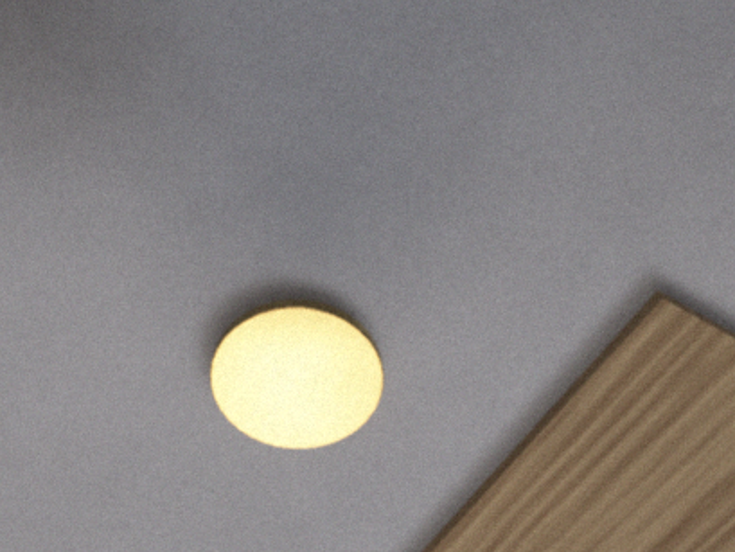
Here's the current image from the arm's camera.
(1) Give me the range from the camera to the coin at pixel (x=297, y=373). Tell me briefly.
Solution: 4.4 inches from the camera.
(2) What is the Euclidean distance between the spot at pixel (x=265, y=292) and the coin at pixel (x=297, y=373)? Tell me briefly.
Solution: ~0.4 inches
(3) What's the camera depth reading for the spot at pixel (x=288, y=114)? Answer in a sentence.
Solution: That's 3.9 inches.
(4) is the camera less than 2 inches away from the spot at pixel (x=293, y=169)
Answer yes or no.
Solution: No.
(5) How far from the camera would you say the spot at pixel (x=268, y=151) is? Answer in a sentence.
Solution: Its depth is about 4.0 inches.
